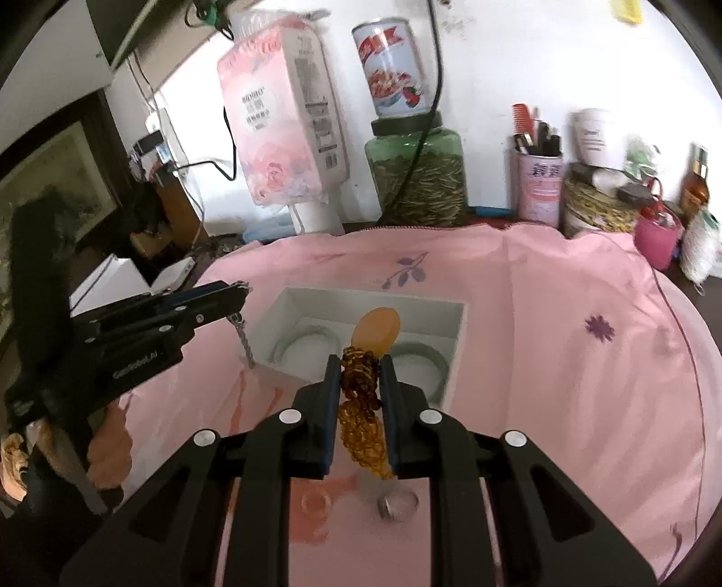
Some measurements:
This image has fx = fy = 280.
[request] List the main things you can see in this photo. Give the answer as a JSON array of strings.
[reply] ["pink tablecloth", "white open box", "beaded item with an oval piece", "black gripper jaws", "second black gripper held by a hand", "pink floral package", "tall can", "large jar with a dark lid", "pink container holding a comb and pens", "white cup", "small bottle", "ring-shaped items", "black cable"]
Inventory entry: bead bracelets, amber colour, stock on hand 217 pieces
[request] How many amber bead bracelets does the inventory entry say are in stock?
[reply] The entry lists 217 pieces in stock.
[request] What's the length of the vector from the surface at (298, 109) to the orange oval pendant seen at (377, 332)?
[reply] 28.5 centimetres.
[request] Tell me whether the orange oval pendant seen at (377, 332) is closer to the camera than the surface at (522, 262). (yes/no)
[reply] Yes.
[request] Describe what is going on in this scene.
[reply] A black gripper is holding a string of amber-coloured beads with an orange oval piece over a table covered in a pink cloth. A white open box with ring-shaped items sits behind it, and a hand on the left holds another black gripper with a small chain hanging from its tip. Along the wall at the back are a jar, a can, a pink package and other household items.
[request] Please estimate how far the surface at (414, 490) lies from the surface at (548, 135).
[reply] 37.1 centimetres.
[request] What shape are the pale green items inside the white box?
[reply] Round rings
[request] Compute the depth of the surface at (548, 135) in camera coordinates.
[reply] 22.3 centimetres.
